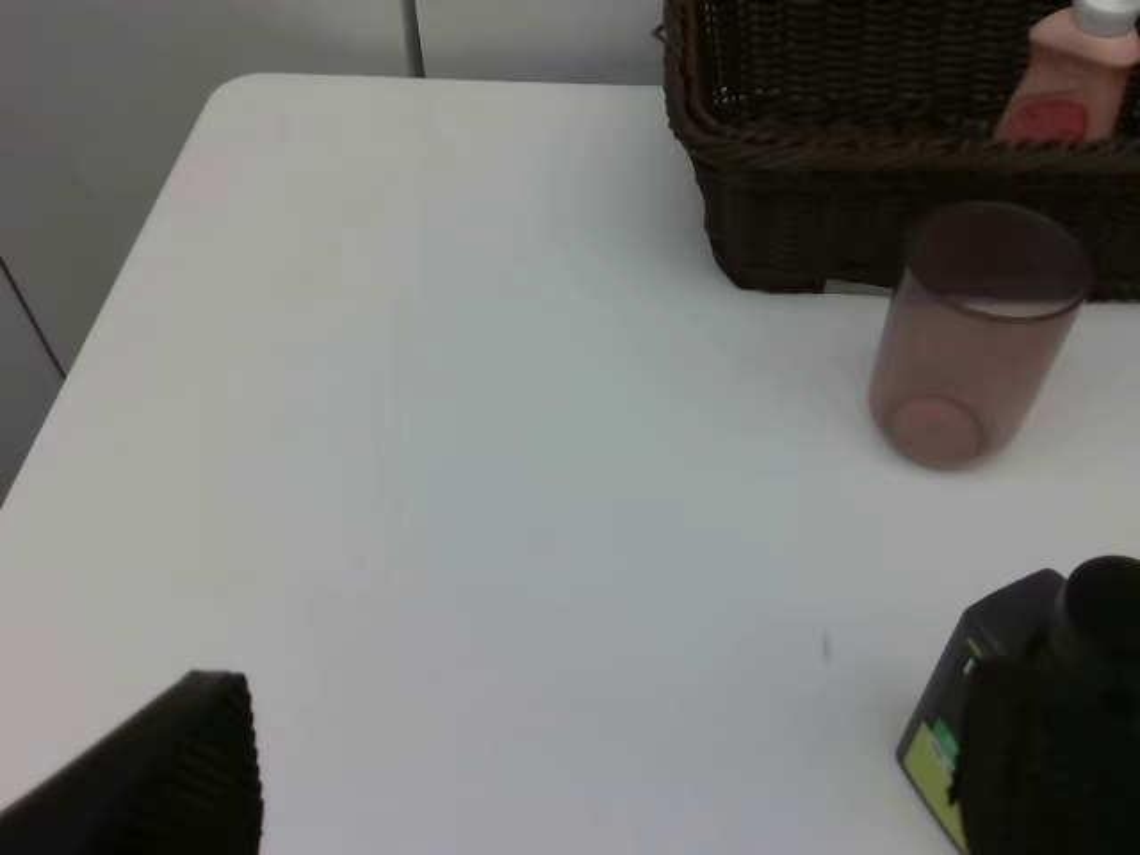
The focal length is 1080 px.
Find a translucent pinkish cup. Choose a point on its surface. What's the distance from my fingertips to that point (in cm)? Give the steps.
Where the fingertips would meet: at (609, 697), depth ~ 12.4 cm
Translucent pinkish cup: at (994, 285), depth ~ 40.2 cm
Ahead = object depth - fingertip depth = 40.2 - 12.4 = 27.8 cm
Right of the fingertips ~ 15.0 cm
Down from the fingertips ~ -8.5 cm
Straight-line distance = sqrt(ahead**2 + right**2 + down**2) = sqrt(27.8**2 + 15.0**2 + (-8.5)**2) = 32.7 cm
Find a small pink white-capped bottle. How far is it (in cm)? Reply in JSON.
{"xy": [1087, 45], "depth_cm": 48.6}
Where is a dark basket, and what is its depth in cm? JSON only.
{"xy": [832, 120], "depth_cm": 60.8}
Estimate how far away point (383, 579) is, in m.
0.42
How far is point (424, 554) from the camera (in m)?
0.43
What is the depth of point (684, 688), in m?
0.39
